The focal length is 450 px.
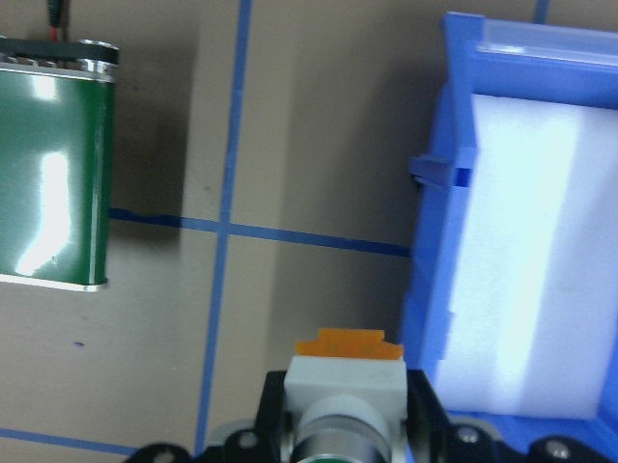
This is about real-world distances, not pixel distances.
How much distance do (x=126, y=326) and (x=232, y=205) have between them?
15.2 centimetres

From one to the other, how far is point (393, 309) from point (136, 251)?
0.771 ft

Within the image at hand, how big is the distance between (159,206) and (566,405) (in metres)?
0.41

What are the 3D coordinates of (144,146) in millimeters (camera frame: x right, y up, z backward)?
(-143, 72, -379)

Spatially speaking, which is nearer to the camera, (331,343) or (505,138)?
(331,343)

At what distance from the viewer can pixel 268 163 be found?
1.242ft

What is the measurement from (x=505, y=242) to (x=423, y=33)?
187 millimetres

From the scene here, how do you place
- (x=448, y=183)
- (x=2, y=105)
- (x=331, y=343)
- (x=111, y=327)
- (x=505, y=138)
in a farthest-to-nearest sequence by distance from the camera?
(x=111, y=327)
(x=505, y=138)
(x=2, y=105)
(x=448, y=183)
(x=331, y=343)

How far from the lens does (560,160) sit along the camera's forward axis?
36.9 cm

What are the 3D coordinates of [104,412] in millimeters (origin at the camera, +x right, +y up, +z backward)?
(-201, -176, -430)

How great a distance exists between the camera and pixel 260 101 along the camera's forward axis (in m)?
0.37

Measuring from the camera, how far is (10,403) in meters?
0.43

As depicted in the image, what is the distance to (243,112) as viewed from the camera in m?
0.37

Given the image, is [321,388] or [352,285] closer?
[321,388]

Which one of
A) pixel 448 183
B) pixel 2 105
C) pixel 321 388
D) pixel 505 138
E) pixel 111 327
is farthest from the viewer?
pixel 111 327

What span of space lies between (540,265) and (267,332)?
24.7cm

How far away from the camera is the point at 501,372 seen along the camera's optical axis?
40.5cm

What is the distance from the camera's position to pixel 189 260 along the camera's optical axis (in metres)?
0.40

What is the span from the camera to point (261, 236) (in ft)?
1.28

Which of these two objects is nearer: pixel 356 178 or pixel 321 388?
pixel 321 388

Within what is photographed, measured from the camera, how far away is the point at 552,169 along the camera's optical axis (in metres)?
0.37

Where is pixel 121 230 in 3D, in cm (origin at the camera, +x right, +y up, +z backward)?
(-16.9, 0.1, -39.4)

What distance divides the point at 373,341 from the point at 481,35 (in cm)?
22.8
